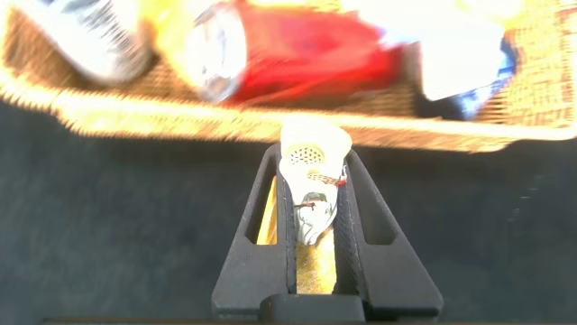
<question>From this vantage point, how far off is the small yellow pack at [315, 184]? Report lengths in millimetres.</question>
<answer>101 millimeters</answer>
<question>how far away is pixel [231, 228] from the camera in this shot
Report lengths in millimetres.</question>
<answer>231 millimeters</answer>
<question>Now find how far pixel [231, 228] is from the small yellow pack at [315, 184]. Report lengths in millimetres.</question>
<answer>147 millimeters</answer>
<question>How far back from the lens is pixel [343, 303]? Report lengths in millimetres.</question>
<answer>64 millimeters</answer>
<question>Quick one: depth of pixel [351, 126]? Report lengths in millimetres.</question>
<answer>196 millimeters</answer>
<question>So how far away from us is pixel [486, 299] in this picture? Report lengths in millimetres.</question>
<answer>261 millimeters</answer>
<question>Is the camera more than 150 millimeters away from pixel [513, 156]? True or false?</question>
<answer>true</answer>
<question>Compute the norm of the vector from pixel [363, 24] to pixel [351, 126]. Report lengths in millimetres.</question>
<answer>67 millimeters</answer>
